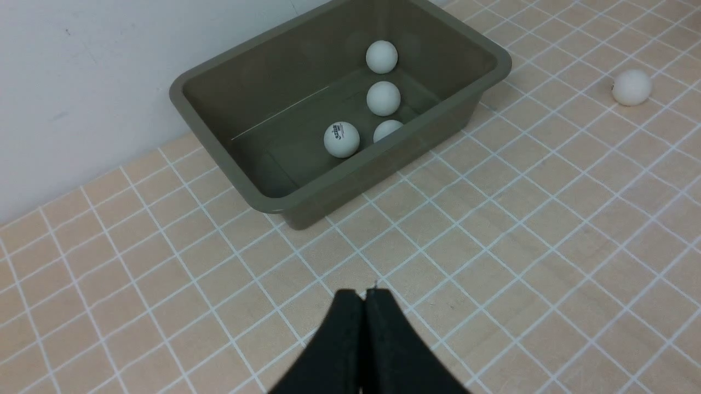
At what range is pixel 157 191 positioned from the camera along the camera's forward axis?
0.558 metres

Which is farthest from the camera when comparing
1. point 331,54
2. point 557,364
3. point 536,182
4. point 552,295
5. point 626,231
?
point 331,54

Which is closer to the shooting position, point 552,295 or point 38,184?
point 552,295

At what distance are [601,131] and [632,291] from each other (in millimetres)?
205

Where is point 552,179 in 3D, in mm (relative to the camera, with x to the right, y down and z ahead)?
(212, -25, 527)

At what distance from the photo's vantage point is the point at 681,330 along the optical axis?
41.9 cm

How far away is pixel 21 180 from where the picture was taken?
0.538 meters

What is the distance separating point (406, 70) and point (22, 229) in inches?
18.93

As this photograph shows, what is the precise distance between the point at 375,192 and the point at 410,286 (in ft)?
0.387

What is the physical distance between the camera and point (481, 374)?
409 mm

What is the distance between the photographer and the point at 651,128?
1.843 feet

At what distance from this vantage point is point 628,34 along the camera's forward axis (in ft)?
2.198

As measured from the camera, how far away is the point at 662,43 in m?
0.654

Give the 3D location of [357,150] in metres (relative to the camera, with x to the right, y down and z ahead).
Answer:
(0.005, -0.060, 0.567)

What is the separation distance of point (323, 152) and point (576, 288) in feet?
0.979

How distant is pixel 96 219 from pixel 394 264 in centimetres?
32.8

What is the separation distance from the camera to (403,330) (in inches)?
3.67

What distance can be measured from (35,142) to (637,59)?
0.717m

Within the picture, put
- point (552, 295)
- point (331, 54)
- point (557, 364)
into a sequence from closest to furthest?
point (557, 364) → point (552, 295) → point (331, 54)

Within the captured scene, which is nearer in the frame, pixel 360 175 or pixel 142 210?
pixel 360 175

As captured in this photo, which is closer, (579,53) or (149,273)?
(149,273)

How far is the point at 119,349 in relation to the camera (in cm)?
44.8

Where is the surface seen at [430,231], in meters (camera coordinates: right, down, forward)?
(0.077, 0.029, 0.497)
